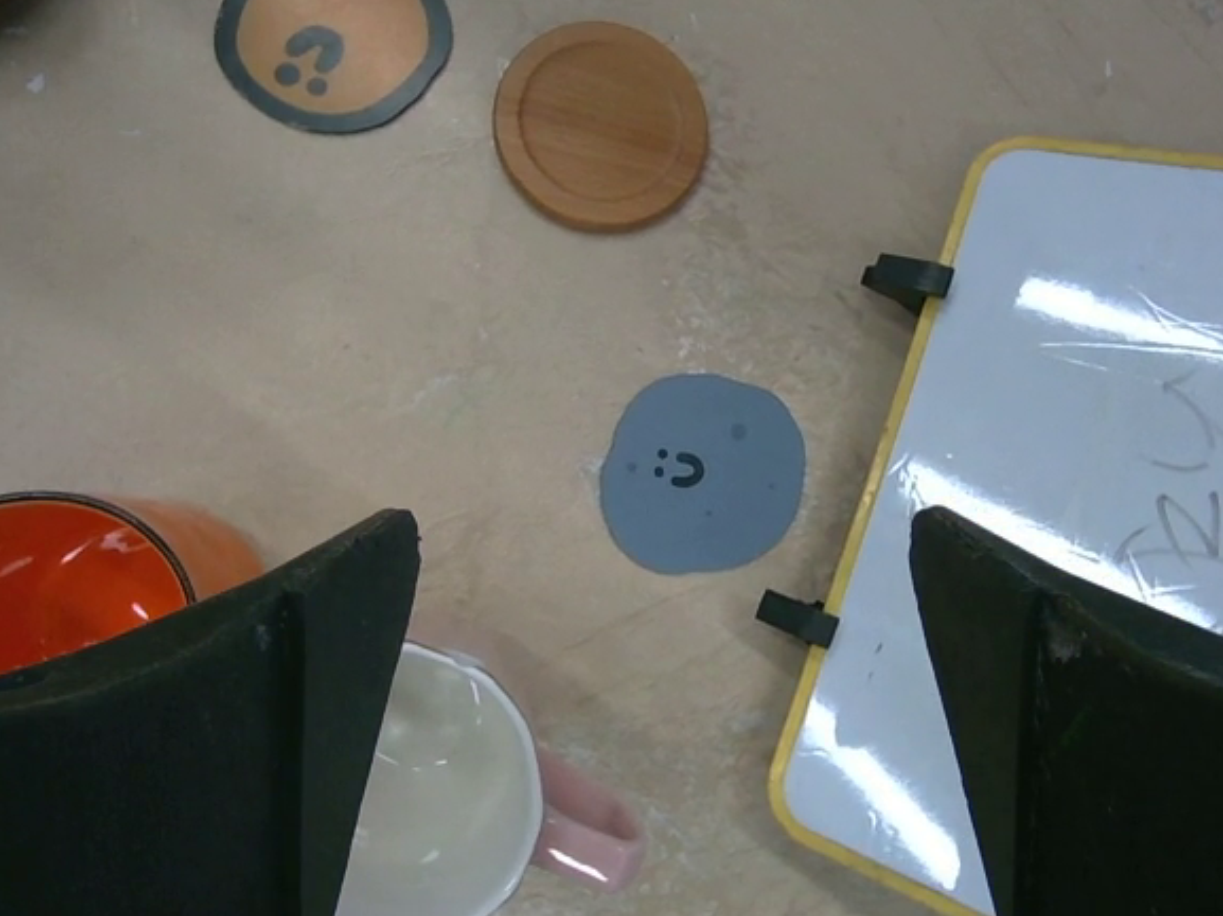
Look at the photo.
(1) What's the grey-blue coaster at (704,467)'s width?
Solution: 3.4 inches
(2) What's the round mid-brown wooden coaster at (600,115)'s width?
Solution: 3.5 inches
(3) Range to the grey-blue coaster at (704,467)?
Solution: 13.7 inches
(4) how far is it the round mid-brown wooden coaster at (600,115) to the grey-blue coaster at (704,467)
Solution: 6.1 inches
